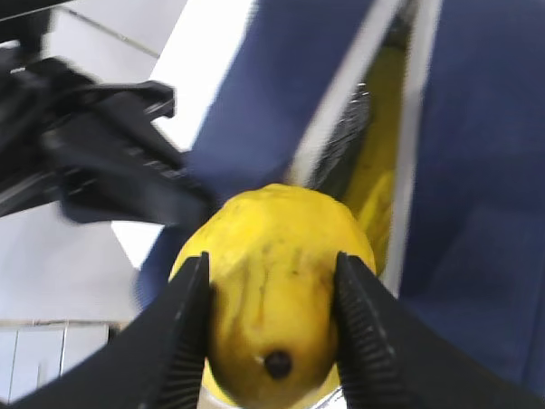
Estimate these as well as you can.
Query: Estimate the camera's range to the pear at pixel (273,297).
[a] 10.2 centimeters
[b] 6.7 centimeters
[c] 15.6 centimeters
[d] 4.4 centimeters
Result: a
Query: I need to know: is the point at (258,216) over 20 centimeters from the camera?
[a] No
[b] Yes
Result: a
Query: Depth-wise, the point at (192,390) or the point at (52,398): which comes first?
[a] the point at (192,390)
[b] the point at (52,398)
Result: b
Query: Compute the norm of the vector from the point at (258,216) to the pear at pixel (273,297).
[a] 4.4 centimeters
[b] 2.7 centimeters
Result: b
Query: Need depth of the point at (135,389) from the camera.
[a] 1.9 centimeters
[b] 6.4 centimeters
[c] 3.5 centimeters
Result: b
